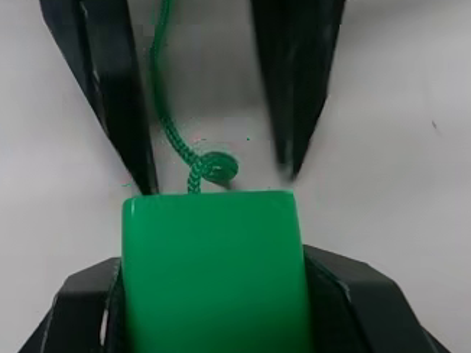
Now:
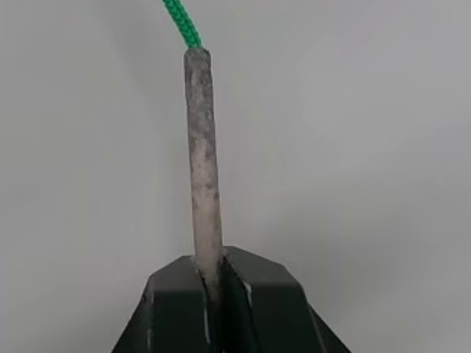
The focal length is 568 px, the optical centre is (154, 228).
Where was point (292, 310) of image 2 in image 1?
on the gripper
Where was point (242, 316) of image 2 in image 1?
on the gripper
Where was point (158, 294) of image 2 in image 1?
on the gripper
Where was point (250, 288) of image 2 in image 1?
on the gripper
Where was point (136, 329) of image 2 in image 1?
on the gripper
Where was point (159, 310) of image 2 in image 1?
on the gripper
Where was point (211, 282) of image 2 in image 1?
on the gripper
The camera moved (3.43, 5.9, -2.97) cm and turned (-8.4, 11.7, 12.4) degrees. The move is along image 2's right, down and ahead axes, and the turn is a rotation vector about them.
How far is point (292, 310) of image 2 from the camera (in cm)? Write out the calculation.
Match in image 1: it moves with the camera, so can't triangulate
Depth ≈ 7.2 cm
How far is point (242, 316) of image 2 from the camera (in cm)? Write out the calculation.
Match in image 1: it moves with the camera, so can't triangulate
Depth ≈ 7.4 cm
